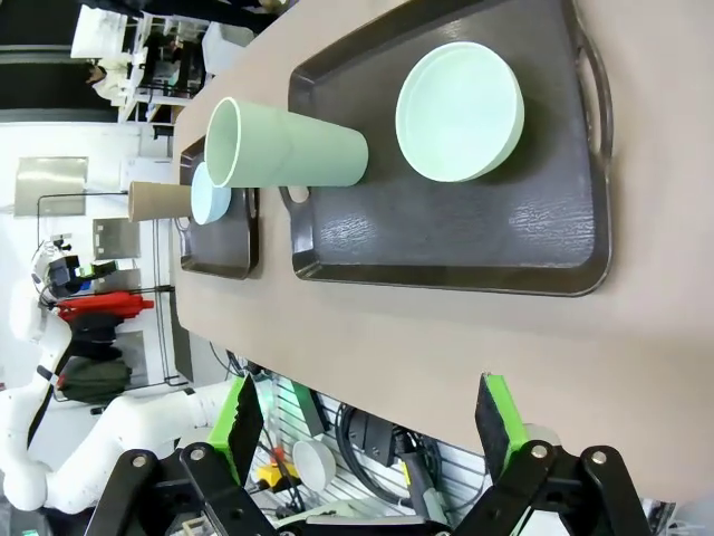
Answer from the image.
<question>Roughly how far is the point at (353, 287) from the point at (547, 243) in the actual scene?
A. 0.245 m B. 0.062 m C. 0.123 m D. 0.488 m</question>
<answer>A</answer>
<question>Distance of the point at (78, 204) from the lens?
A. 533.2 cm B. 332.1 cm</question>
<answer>B</answer>
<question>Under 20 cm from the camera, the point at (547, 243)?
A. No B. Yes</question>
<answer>A</answer>
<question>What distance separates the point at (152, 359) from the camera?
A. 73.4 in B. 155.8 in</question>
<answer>B</answer>
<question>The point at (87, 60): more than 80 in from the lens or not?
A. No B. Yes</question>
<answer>B</answer>
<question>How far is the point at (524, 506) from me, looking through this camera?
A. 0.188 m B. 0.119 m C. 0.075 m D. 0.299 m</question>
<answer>C</answer>
